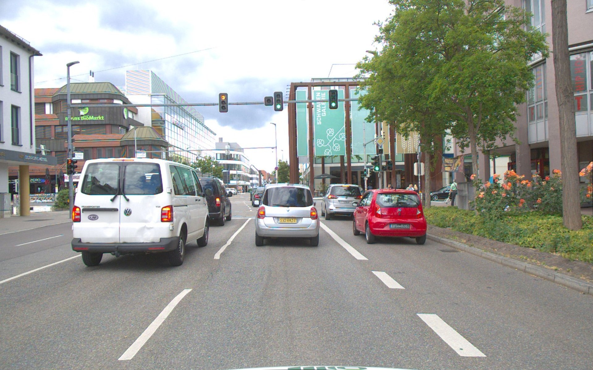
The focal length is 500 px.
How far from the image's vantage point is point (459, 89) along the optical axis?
1485cm

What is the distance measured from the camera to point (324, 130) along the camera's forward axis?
191 feet

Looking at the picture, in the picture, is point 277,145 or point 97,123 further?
point 97,123

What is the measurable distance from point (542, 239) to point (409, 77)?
7892mm

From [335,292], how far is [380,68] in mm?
12127

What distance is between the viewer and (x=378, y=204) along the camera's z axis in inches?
528

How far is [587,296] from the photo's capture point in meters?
7.12

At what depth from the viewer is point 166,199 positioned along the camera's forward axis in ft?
29.1

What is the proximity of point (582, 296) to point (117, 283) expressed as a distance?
7004 mm

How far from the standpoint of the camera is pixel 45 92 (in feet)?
240

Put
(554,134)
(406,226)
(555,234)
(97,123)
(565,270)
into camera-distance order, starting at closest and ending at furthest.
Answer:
(565,270), (555,234), (406,226), (554,134), (97,123)

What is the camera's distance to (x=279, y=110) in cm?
2774

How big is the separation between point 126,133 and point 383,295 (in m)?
76.5

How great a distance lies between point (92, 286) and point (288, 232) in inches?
212

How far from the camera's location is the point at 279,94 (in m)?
27.7

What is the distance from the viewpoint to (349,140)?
58.3 metres

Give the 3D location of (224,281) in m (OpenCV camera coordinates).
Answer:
(-1.23, 1.53, 8.04)

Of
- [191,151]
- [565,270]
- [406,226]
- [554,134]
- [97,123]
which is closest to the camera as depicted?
[565,270]

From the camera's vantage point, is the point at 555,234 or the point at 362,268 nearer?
the point at 362,268

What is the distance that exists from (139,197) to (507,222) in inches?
371

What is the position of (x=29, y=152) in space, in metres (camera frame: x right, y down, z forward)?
(-17.75, -1.82, 32.52)

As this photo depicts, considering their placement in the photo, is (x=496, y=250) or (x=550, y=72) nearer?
(x=496, y=250)

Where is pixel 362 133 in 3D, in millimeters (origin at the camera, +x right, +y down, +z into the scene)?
(7130, -5370, 58472)
